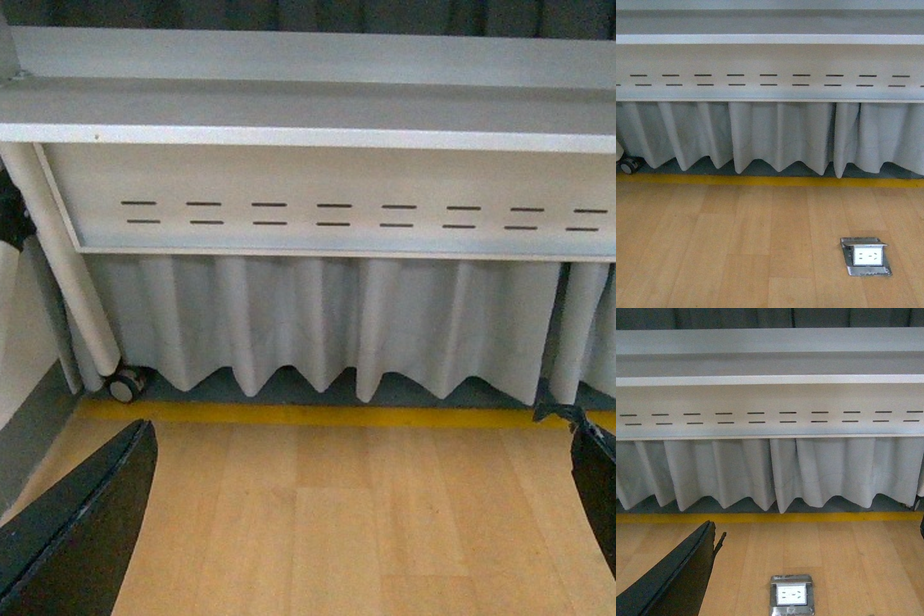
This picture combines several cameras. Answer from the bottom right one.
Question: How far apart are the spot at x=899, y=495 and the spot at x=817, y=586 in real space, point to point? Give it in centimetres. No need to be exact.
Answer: 42 cm.

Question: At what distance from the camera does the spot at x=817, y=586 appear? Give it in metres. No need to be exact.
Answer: 0.71 m.

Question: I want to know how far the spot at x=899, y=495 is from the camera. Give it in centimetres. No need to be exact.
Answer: 85 cm.

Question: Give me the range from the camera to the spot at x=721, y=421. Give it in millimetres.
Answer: 754 mm.

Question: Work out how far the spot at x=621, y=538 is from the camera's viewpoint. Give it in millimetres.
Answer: 908 mm.

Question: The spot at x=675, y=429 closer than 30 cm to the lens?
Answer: No.

